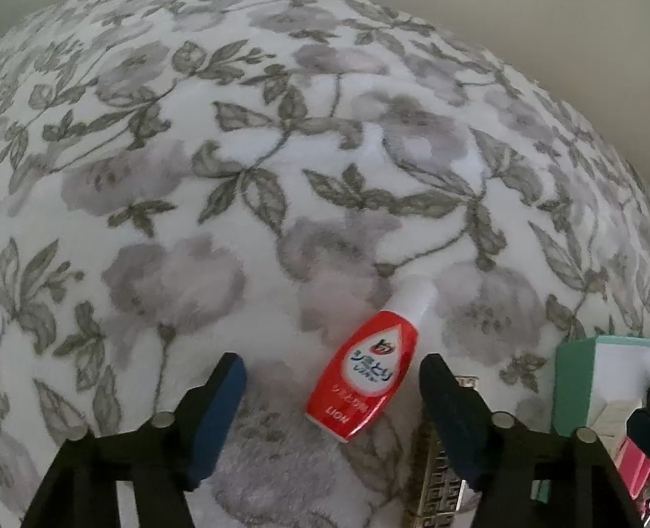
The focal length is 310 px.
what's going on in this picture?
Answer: a black two-fingered gripper is reaching toward a small bottle lying on floral fabric, with a few other items off to the right.
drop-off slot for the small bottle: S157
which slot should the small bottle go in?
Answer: it should go in slot S157.
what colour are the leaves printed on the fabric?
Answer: the leaves are a greyish green.
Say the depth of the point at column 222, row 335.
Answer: approximately 12.3 cm
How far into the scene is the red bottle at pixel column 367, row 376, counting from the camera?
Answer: approximately 10.7 cm
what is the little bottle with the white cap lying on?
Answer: a flower-patterned blanket or sheet
